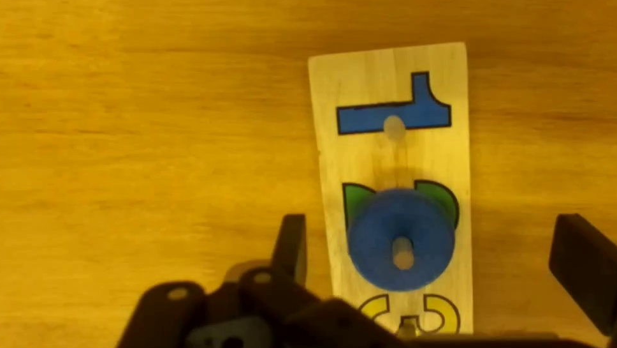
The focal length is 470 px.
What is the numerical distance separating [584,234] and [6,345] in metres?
0.240

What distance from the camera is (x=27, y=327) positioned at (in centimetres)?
21.6

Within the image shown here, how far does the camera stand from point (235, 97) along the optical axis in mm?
177

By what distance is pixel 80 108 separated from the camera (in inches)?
7.31

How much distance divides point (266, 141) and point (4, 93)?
0.331 ft

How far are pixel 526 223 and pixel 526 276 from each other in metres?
0.023

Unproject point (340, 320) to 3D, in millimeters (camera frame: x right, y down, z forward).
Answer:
(6, 28, 90)

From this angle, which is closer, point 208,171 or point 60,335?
point 208,171

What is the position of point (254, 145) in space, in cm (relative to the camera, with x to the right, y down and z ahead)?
(-2.0, -1.1, 18.1)

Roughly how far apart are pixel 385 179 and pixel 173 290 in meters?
0.092

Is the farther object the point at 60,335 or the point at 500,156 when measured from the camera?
the point at 60,335

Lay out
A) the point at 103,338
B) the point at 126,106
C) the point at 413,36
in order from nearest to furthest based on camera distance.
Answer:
the point at 413,36
the point at 126,106
the point at 103,338

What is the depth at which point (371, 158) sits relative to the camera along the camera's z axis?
173 millimetres

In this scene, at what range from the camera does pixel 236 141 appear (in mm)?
181

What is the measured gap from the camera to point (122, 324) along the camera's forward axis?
21.0cm

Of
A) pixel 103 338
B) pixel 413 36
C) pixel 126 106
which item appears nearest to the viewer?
pixel 413 36

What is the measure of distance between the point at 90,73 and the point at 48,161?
0.040m

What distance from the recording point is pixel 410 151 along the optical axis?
0.170 metres

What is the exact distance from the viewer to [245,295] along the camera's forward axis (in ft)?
0.361

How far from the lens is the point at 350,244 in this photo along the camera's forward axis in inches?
6.72

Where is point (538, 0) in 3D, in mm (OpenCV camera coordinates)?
(78, -59, 154)

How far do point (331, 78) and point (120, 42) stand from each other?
7.8 centimetres

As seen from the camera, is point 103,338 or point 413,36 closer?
point 413,36
